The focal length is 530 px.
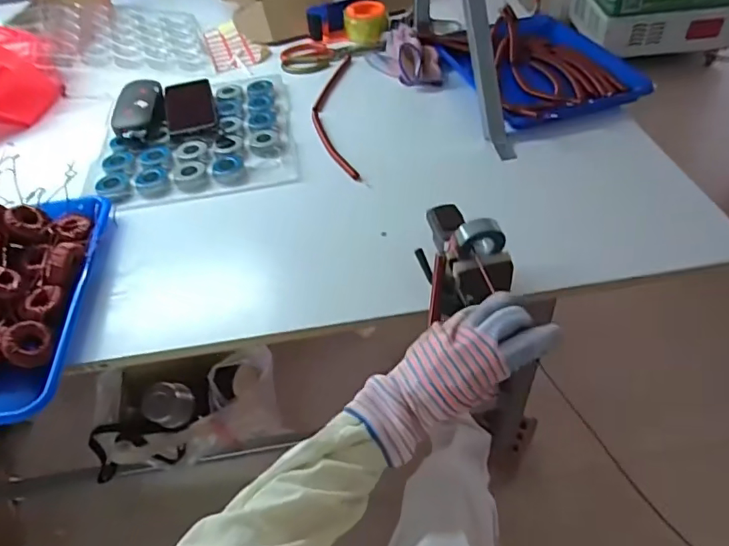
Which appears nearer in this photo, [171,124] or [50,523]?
[171,124]

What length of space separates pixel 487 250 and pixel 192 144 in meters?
0.509

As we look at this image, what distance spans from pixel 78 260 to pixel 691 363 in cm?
122.3

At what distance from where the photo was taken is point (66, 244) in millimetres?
601

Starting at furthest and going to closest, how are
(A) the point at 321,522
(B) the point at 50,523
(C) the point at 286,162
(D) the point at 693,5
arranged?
(D) the point at 693,5 > (B) the point at 50,523 > (C) the point at 286,162 > (A) the point at 321,522

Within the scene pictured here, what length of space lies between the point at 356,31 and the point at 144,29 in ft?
1.373

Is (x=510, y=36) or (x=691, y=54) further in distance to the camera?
(x=691, y=54)

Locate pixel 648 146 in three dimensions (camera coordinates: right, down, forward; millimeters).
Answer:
(378, -168, 698)

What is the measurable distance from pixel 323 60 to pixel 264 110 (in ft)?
0.649

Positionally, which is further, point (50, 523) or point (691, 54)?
point (691, 54)

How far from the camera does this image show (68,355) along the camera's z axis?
0.528 m

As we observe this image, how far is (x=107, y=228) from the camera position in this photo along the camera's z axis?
0.650 metres

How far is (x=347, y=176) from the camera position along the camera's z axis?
2.454ft

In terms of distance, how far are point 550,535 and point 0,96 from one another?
1.340 metres

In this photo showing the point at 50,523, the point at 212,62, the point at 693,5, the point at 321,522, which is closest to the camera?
the point at 321,522

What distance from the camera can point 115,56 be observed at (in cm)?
94.3

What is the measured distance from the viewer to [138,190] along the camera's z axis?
727 millimetres

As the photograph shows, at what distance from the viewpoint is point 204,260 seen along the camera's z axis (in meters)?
0.740

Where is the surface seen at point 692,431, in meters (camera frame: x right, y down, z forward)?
(0.707, 0.341, 1.132)

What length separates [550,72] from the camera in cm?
85.5

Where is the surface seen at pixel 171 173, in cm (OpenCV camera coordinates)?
(-27.4, -14.2, 74.6)

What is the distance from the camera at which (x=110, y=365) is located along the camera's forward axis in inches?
21.67

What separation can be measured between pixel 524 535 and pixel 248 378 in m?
0.690
